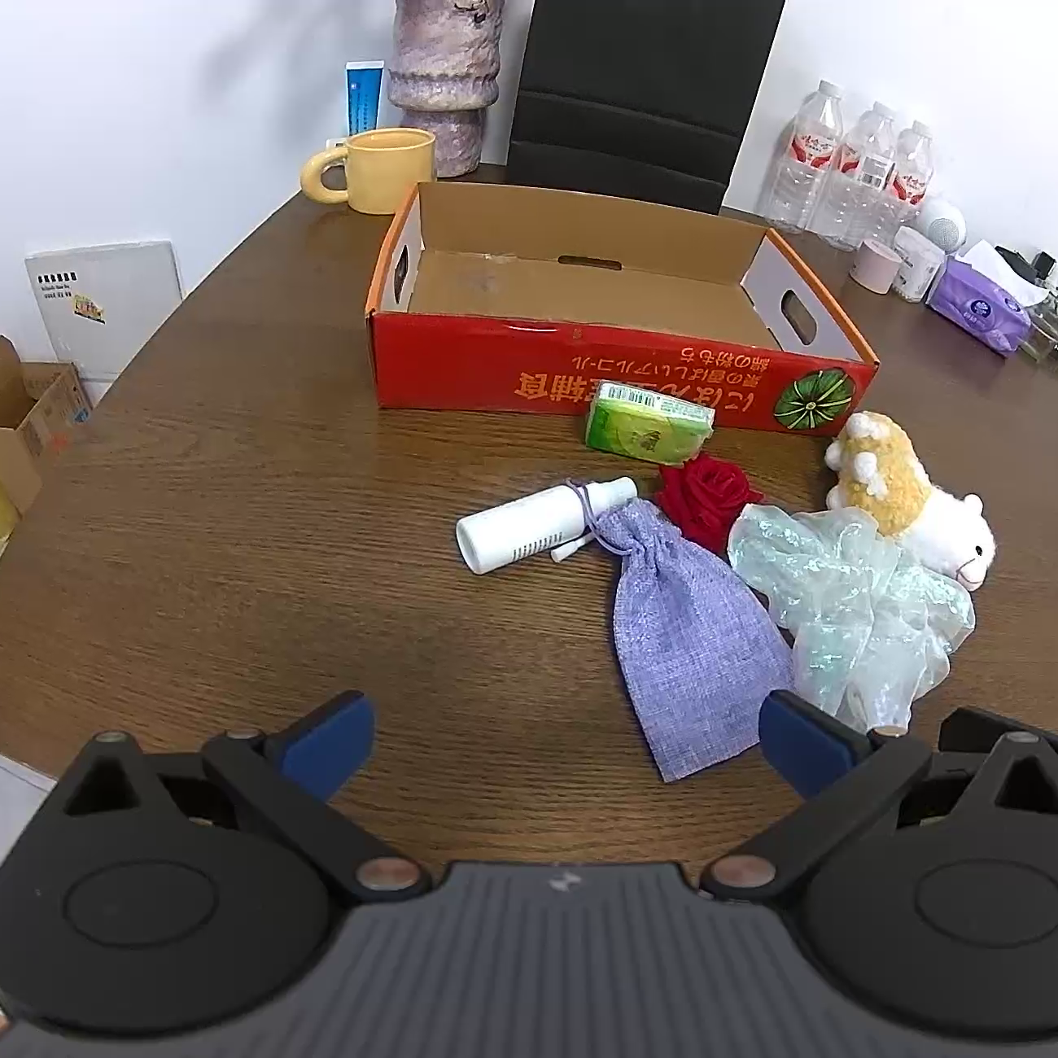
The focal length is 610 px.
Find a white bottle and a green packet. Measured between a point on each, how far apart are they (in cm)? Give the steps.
White bottle: pixel (864, 159), depth ≈ 60.0 cm
Green packet: pixel (643, 424), depth ≈ 33.2 cm
Difference across the image ≈ 55.0 cm
Depth difference = 60.0 − 33.2 = 26.8 cm
Straight-line distance = √(difference across the image² + depth difference²) = √(55.0² + 26.8²) = 61.2 cm
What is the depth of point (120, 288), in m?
0.83
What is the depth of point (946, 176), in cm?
62.2
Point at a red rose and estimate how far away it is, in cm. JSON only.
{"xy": [701, 494], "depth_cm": 31.1}
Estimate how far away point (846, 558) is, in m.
0.29
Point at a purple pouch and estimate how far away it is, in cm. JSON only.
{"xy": [968, 299], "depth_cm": 60.8}
